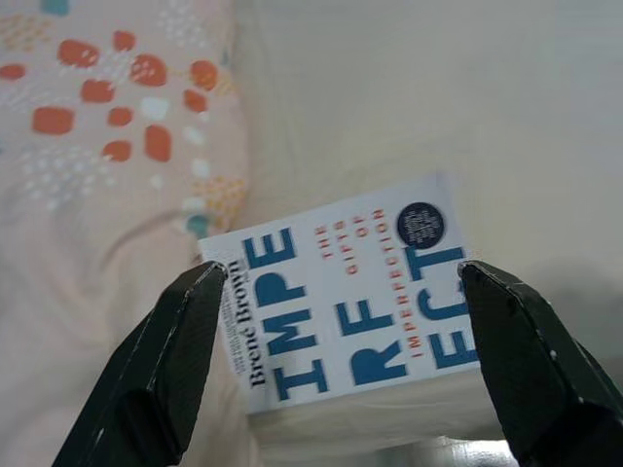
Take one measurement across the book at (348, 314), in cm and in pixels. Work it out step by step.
Physical size ≈ 14.5 cm
Edge pixels: (323, 207), (367, 390)
Size in pixels = √((367 − 323)² + (390 − 207)²) = 188 px
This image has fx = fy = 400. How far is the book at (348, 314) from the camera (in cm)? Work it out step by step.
Depth = focal length × physical size ÷ size in pixels = 400 × 14.5 ÷ 188 = 30.9 cm
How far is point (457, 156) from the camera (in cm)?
36.7
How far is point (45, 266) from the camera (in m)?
0.26
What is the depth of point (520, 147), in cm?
35.8
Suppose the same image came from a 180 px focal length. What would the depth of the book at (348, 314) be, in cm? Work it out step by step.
Depth = focal length × physical size ÷ size in pixels = 180 × 14.5 ÷ 188 = 13.9 cm
